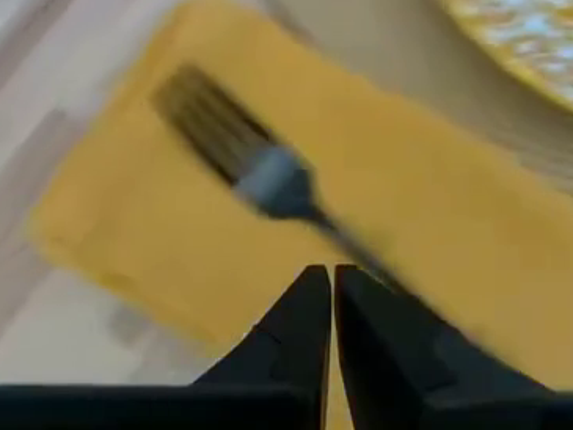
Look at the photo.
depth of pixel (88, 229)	19 centimeters
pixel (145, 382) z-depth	19 centimeters
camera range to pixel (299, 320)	8 centimeters
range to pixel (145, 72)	20 centimeters
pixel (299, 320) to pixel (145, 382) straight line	13 centimeters
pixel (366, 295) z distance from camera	9 centimeters
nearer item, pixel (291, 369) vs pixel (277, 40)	pixel (291, 369)
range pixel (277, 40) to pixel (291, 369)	16 centimeters
